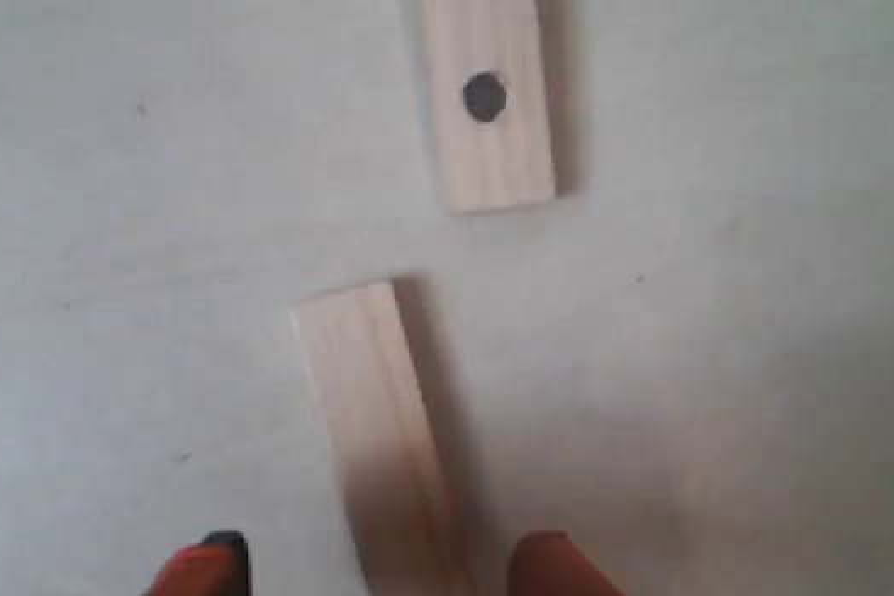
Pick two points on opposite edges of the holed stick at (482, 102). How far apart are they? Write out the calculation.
Actual size ≈ 1.8 cm
Edge pixels: (429, 109), (547, 95)
Apparent size = √((547 - 429)² + (109 - 95)²) = 119 px
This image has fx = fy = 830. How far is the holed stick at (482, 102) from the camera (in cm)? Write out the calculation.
Distance from the camera = focal length · actual size / apparent size = 830 · 1.8 / 119 = 12.6 cm
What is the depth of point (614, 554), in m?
0.14
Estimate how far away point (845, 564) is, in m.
0.14
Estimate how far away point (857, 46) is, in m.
0.14
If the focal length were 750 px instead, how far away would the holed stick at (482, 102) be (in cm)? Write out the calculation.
Distance from the camera = focal length · actual size / apparent size = 750 · 1.8 / 119 = 11.3 cm
